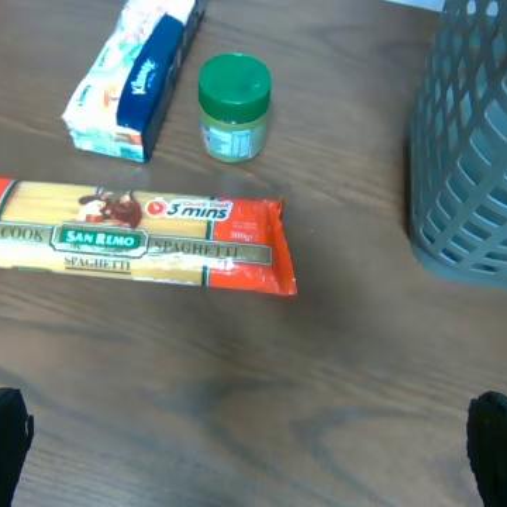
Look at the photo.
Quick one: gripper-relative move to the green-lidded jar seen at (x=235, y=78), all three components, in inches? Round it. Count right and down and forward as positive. +0, -1, +14
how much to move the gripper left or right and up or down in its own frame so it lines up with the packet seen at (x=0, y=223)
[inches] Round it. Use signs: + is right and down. -8, +3
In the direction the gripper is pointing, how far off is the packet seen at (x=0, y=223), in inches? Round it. 11
